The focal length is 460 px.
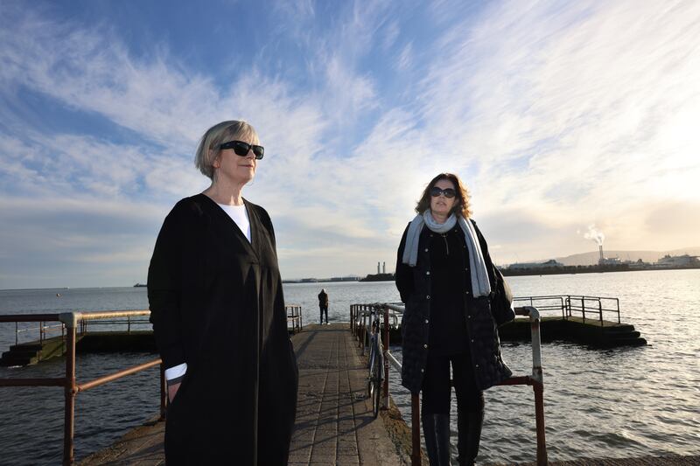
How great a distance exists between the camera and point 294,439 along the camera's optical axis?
4.12 metres

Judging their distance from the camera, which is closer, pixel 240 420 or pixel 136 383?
pixel 240 420

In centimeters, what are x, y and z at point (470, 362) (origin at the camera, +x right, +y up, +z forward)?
(69, -74, 262)

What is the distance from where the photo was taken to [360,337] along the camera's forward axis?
44.2ft

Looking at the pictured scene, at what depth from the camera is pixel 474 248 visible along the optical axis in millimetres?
2693

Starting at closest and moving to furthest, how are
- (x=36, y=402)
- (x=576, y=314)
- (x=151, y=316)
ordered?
(x=151, y=316), (x=36, y=402), (x=576, y=314)

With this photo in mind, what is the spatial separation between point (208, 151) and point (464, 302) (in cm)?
161

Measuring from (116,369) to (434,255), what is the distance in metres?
15.5

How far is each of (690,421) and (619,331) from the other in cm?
913

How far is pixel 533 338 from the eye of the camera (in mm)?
2986

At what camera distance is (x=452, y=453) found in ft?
19.9

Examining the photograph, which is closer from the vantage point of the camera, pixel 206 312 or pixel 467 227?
pixel 206 312

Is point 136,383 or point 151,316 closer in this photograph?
point 151,316

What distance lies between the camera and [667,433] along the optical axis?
7453 mm

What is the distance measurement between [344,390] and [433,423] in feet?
12.5

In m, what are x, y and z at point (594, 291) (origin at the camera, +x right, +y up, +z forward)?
(34.36, -8.24, 64.75)

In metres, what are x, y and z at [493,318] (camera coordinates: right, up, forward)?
(0.82, -0.49, 2.65)

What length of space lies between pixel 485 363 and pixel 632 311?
34.9 metres

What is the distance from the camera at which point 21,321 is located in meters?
3.09

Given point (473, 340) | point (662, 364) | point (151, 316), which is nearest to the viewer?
point (151, 316)

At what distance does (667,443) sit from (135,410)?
1002cm

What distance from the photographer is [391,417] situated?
4820 mm

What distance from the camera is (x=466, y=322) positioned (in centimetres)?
261
